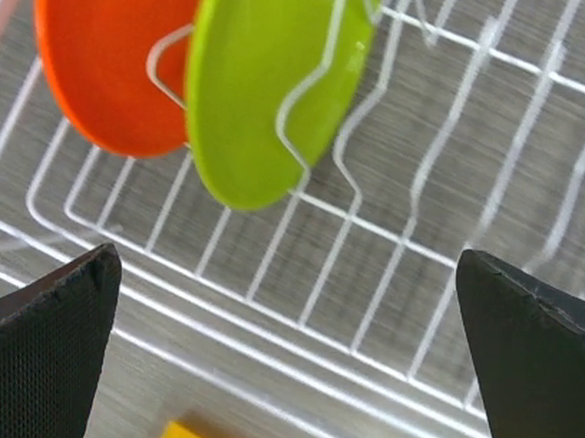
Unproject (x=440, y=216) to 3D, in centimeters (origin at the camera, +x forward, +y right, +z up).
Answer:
(30.4, 8.1, 0.1)

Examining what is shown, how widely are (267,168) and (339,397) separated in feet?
0.430

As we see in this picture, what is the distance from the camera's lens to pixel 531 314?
0.105m

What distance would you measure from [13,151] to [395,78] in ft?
0.743

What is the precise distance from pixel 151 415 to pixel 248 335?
0.069m

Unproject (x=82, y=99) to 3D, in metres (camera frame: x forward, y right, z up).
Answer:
(0.221, -0.083, 0.047)

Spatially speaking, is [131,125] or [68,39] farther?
[131,125]

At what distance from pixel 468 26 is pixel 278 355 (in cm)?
21.1

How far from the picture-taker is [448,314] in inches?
11.81

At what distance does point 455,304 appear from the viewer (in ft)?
0.985

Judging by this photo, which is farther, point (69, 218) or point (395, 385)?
point (69, 218)

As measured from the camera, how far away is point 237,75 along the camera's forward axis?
206mm

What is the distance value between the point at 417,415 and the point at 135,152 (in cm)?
19.7

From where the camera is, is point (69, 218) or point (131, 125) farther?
point (69, 218)

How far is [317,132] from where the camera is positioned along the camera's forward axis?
29.0cm

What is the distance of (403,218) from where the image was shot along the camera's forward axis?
0.307 metres

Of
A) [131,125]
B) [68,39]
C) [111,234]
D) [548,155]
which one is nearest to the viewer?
[68,39]

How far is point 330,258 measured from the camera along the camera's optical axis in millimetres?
308

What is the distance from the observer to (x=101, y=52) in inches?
8.66

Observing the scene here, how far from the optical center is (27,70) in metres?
0.336

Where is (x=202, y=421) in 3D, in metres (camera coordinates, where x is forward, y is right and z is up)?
(0.310, -0.048, -0.110)

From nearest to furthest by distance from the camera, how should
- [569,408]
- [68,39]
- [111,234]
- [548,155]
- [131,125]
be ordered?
[569,408] → [68,39] → [131,125] → [548,155] → [111,234]

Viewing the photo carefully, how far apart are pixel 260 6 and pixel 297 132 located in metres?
0.077
